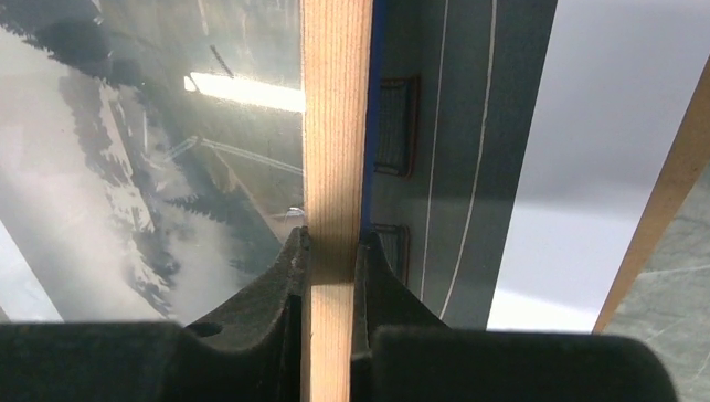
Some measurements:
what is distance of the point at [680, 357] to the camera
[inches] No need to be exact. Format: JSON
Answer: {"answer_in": 7}
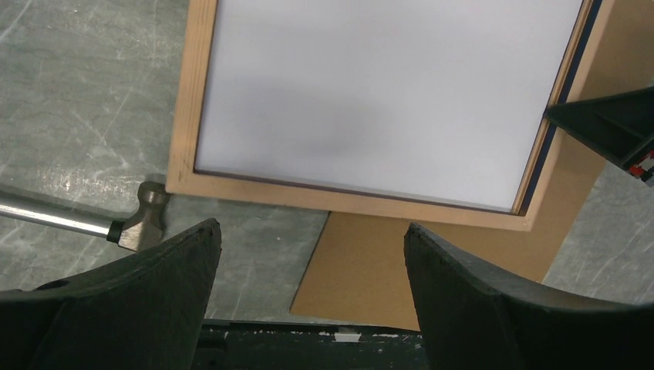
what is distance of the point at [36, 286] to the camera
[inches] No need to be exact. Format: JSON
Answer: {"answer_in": 9}
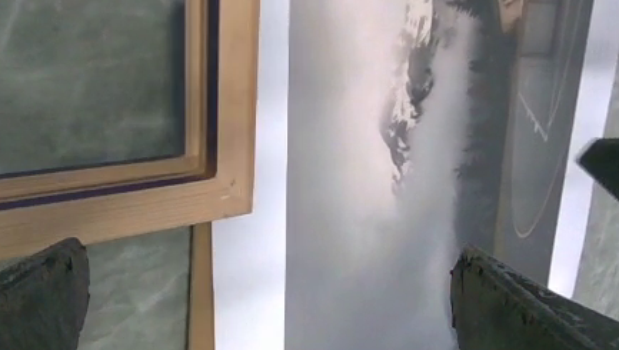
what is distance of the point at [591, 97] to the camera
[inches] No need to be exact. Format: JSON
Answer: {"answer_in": 16}
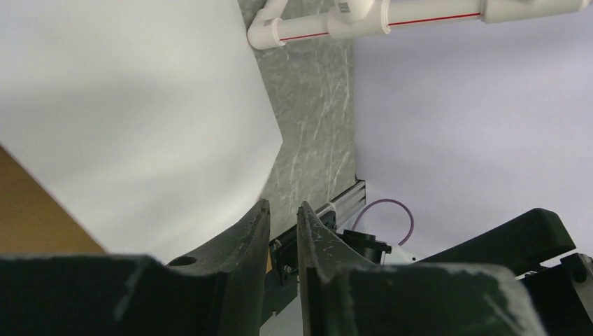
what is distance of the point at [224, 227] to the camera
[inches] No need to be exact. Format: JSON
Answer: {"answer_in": 15}
